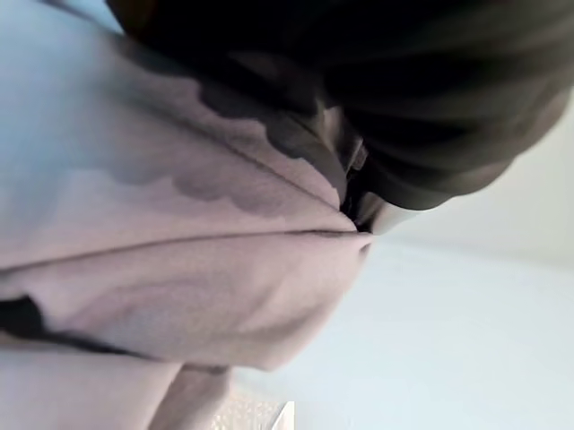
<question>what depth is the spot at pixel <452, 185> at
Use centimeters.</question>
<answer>8 cm</answer>
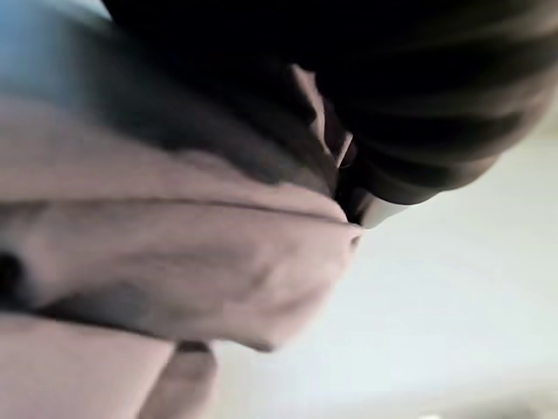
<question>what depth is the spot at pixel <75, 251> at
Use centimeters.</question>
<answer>6 cm</answer>
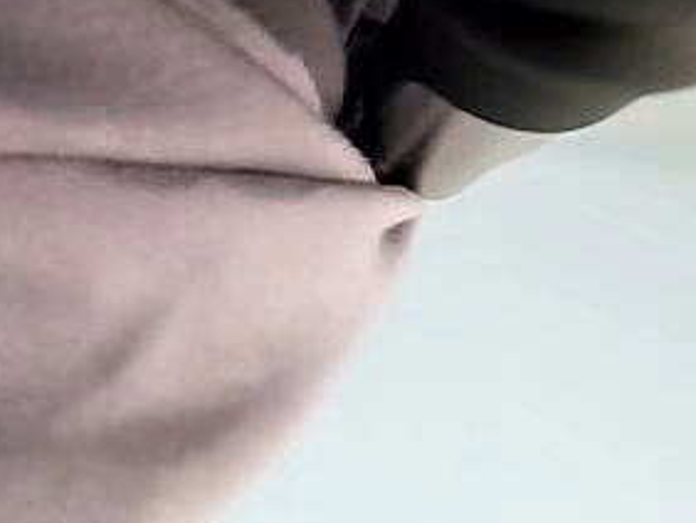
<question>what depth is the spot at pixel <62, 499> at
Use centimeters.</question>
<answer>8 cm</answer>
